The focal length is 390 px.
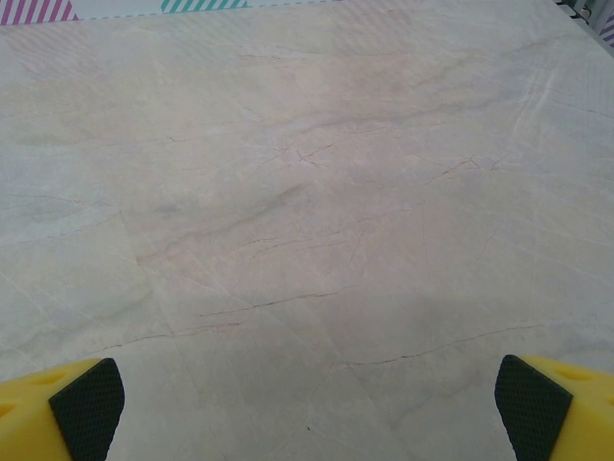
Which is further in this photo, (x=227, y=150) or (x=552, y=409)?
(x=227, y=150)

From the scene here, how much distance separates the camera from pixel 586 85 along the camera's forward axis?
0.270m

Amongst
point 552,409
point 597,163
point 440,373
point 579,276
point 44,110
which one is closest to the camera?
point 552,409

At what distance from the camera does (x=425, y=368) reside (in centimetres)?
15.5

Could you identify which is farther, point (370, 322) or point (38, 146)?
point (38, 146)

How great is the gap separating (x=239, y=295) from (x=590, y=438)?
0.454ft

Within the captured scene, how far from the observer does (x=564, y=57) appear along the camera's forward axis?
0.959 ft

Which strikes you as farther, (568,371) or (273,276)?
(273,276)

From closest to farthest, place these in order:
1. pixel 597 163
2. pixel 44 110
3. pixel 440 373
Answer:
1. pixel 440 373
2. pixel 597 163
3. pixel 44 110

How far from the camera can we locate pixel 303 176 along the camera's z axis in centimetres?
22.3

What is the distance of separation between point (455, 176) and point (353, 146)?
0.062 metres

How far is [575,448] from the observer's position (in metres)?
0.068

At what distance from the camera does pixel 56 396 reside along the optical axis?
7.0cm

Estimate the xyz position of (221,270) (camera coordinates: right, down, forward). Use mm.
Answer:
(-41, 19, 186)

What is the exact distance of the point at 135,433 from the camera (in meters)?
0.143

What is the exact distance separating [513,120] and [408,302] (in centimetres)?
15.5

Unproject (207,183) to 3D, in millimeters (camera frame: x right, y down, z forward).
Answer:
(-57, -27, 223)

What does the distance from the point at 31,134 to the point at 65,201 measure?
7.9 centimetres

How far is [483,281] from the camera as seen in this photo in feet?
0.583

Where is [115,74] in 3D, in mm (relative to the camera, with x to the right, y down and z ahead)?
(-151, -123, 300)

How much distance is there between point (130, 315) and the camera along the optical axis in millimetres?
174
